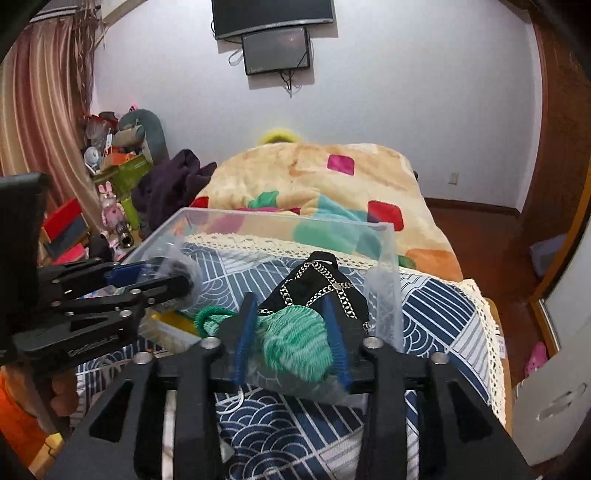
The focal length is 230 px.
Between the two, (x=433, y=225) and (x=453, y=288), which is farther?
(x=433, y=225)

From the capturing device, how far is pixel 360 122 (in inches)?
49.00

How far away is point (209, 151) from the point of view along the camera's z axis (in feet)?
4.948

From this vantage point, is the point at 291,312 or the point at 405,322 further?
the point at 405,322

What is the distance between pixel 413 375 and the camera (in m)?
0.061

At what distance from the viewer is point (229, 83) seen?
1.182m

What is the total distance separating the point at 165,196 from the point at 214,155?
3.363 feet

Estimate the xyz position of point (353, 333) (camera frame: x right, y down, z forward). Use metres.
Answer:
(0.026, 0.035, 0.085)

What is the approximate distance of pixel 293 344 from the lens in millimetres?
107

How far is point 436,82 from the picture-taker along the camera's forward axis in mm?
937

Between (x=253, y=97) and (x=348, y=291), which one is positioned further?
(x=253, y=97)

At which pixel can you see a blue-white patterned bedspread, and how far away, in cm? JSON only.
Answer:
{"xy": [436, 318], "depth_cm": 18.8}

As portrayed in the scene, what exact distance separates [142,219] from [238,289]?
782 millimetres

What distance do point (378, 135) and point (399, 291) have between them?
56.68 inches

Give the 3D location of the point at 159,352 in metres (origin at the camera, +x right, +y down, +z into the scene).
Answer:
(-0.133, 0.110, 0.189)

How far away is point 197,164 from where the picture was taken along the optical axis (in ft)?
2.545

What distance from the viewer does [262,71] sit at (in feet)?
3.488

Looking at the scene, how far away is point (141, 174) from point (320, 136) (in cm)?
127.8
